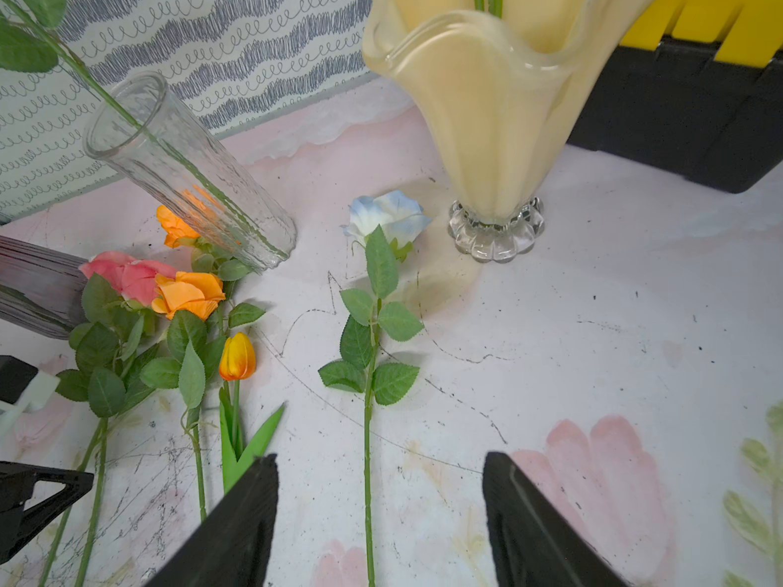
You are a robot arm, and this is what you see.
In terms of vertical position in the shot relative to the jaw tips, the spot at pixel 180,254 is further up.
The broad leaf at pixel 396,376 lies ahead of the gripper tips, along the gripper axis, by 0.17 m.
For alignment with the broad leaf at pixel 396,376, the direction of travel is right.
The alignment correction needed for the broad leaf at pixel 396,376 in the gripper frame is 0.02 m to the right and 0.12 m down.
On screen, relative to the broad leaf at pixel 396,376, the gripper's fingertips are lower.
